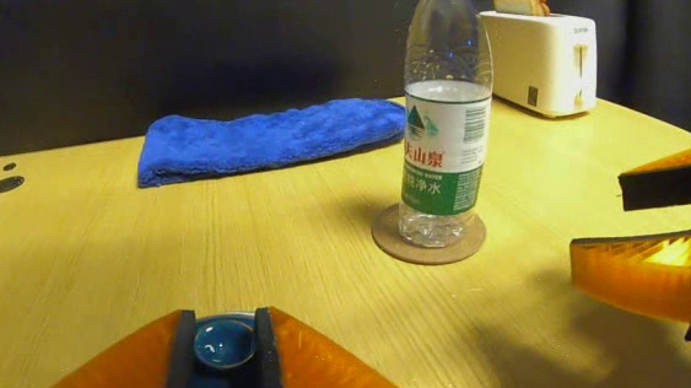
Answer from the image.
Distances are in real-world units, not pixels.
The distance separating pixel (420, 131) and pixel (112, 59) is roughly forty-three centimetres.
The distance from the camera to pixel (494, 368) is twenty centimetres.
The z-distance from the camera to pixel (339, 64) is fifty-six centimetres.
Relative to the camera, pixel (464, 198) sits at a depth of twenty-seven centimetres.
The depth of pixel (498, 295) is twenty-six centimetres.
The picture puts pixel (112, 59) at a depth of forty-three centimetres.
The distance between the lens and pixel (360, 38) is fifty-five centimetres.
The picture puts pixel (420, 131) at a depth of twenty-six centimetres.
